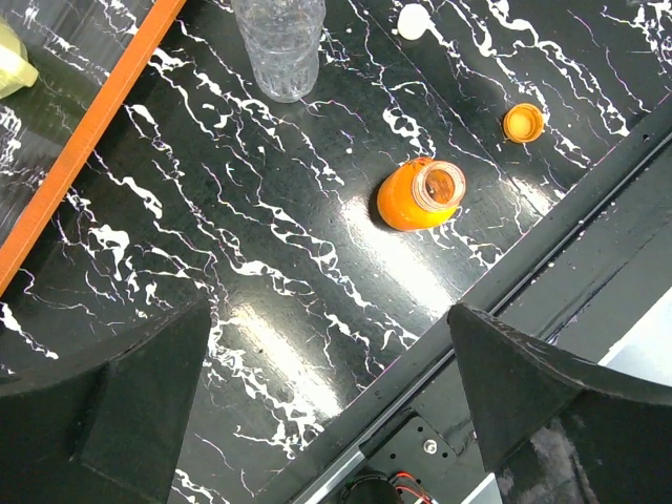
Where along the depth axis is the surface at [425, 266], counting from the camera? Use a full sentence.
The estimated depth of the surface at [425, 266] from the camera is 43.7 centimeters.
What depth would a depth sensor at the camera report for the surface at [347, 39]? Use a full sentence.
The distance between the camera and the surface at [347, 39] comes out to 42.6 centimeters.
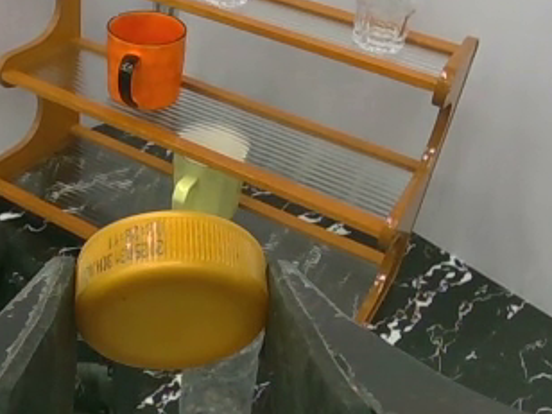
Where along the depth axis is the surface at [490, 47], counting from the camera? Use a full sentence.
The estimated depth of the surface at [490, 47] from the camera is 77.9 centimeters.
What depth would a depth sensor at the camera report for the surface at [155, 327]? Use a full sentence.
The distance between the camera and the surface at [155, 327] comes out to 13.1 centimeters.
